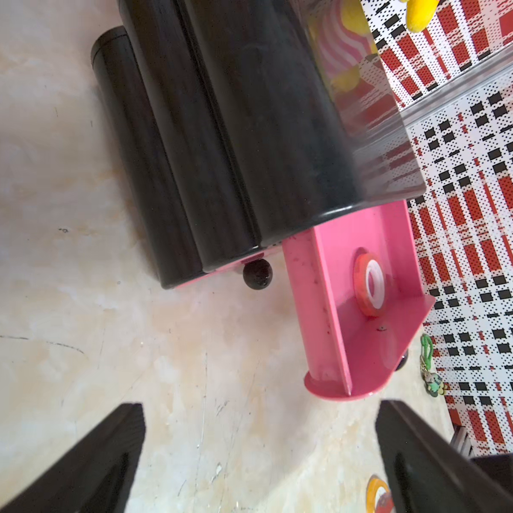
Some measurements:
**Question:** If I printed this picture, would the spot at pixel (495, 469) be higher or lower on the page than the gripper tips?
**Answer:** In the picture, the spot at pixel (495, 469) appears lower than the gripper tips.

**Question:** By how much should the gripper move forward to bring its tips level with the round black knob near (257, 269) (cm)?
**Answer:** Roughly 18.6cm ahead of the tips.

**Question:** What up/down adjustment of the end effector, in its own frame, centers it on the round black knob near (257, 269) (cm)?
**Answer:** Go 5.5cm down.

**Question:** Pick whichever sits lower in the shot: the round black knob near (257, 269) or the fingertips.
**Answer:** The fingertips are lower in the shot.

